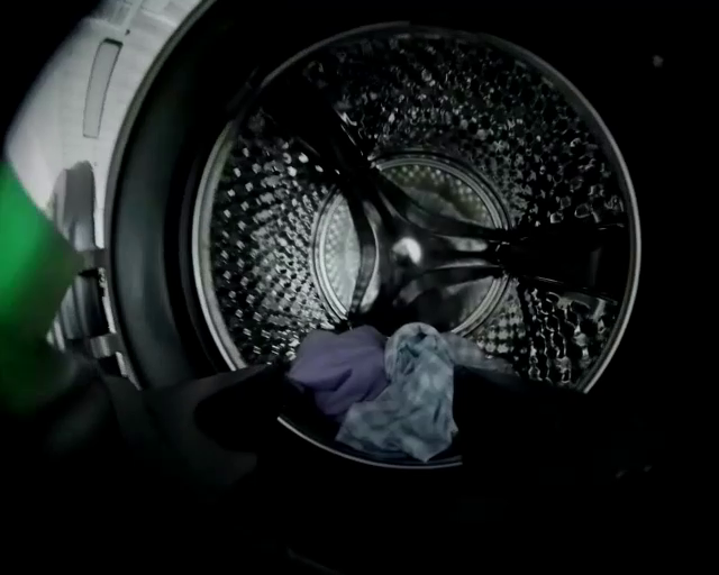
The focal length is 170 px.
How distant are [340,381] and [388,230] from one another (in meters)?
0.386

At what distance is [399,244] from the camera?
444 millimetres

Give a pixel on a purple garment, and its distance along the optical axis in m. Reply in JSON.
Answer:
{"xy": [338, 368], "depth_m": 0.179}

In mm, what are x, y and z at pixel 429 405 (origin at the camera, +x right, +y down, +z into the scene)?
(58, 105, 129)

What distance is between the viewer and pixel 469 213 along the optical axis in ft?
1.181

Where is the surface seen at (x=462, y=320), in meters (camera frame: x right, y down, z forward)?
(0.252, 0.084, 0.401)

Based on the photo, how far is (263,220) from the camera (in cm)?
31.5

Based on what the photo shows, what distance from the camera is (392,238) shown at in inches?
17.61

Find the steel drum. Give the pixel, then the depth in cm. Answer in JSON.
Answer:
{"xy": [472, 145], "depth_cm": 27.9}

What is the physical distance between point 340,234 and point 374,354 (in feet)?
1.254

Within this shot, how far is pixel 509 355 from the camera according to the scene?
0.241 meters

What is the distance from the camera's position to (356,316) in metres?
0.490

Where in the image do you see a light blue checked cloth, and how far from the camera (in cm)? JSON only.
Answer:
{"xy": [418, 394], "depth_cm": 13.8}

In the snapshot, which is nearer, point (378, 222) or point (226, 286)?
point (226, 286)

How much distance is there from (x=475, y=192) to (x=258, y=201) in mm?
490

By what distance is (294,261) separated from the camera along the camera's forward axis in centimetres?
42.4

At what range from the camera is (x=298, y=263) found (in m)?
0.436

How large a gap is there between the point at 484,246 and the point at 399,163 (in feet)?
1.008

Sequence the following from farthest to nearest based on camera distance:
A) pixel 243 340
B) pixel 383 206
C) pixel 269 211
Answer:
pixel 383 206
pixel 269 211
pixel 243 340

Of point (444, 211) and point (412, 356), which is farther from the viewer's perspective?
point (444, 211)
